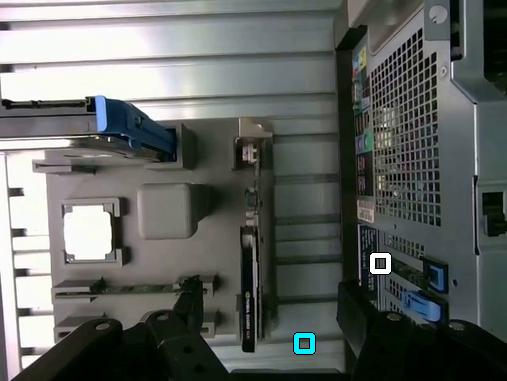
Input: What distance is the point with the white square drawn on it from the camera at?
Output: 292 mm
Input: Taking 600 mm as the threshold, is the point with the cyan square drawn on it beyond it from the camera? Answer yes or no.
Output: no
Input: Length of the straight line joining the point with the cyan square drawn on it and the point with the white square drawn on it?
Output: 110 mm
